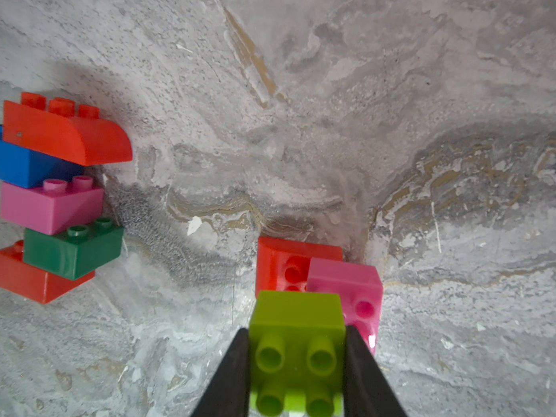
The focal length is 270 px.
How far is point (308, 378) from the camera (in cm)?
8.1
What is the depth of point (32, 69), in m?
0.163
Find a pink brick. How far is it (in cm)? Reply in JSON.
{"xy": [49, 208], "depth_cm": 13.9}
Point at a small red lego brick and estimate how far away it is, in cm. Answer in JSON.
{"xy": [283, 256], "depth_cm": 13.6}
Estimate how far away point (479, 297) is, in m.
0.144
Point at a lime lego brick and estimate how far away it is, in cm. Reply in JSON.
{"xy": [296, 320], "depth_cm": 8.4}
